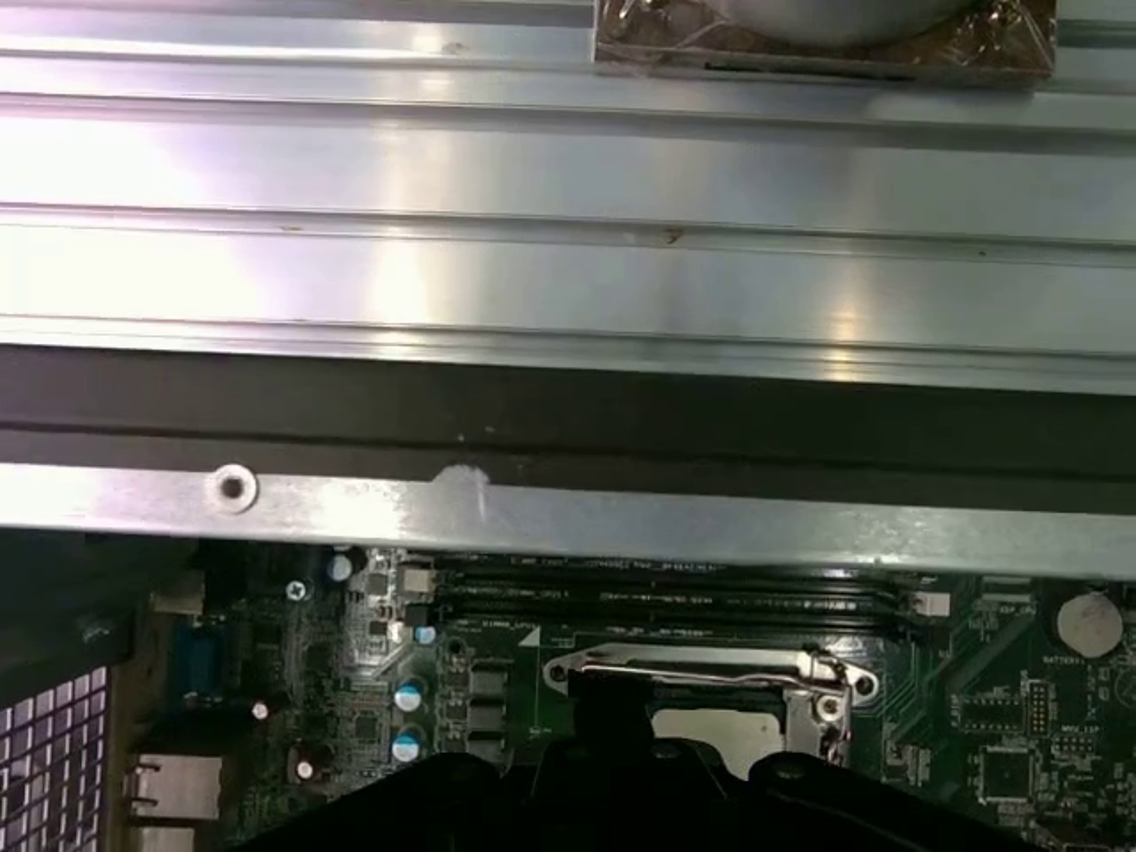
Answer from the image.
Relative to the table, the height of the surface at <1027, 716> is 46mm.
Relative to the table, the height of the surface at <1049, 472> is 188mm.
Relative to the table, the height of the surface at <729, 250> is 0mm.
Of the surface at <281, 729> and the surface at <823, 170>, the surface at <281, 729> is higher.
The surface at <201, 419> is 188mm above the table.
